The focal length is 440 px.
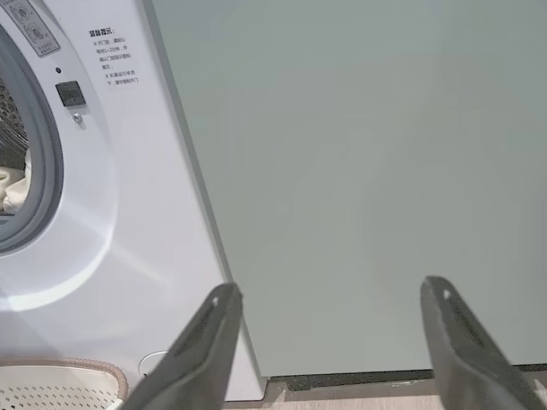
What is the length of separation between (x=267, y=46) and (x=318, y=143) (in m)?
0.095

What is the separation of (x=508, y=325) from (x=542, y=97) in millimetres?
282

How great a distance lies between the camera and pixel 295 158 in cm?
42.5

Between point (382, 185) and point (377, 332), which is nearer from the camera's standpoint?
point (382, 185)

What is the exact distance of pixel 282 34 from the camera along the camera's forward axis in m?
0.373

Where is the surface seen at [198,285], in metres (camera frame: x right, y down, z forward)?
(-0.088, 0.095, 0.523)

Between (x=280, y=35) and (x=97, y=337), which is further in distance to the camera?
(x=97, y=337)

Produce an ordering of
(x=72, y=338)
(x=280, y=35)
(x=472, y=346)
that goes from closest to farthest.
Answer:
1. (x=472, y=346)
2. (x=280, y=35)
3. (x=72, y=338)

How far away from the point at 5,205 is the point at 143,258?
227mm

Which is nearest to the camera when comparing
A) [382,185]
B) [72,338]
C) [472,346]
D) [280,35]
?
[472,346]

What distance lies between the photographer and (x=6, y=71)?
1.447 ft

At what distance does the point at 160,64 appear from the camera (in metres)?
0.399

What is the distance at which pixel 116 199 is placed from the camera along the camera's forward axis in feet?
1.576

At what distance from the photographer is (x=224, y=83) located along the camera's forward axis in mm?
401

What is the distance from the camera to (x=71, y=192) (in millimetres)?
506

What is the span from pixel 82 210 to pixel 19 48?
0.170m

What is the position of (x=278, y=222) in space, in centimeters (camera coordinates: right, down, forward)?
(0.5, 1.9, 46.5)

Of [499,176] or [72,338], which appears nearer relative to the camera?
[499,176]

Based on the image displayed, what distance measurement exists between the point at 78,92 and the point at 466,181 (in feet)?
1.245

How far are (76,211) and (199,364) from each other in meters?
0.481

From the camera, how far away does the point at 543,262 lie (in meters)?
0.445

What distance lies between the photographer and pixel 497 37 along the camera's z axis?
0.348 metres

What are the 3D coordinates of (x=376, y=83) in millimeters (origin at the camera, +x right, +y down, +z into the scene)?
(89, -105, 381)
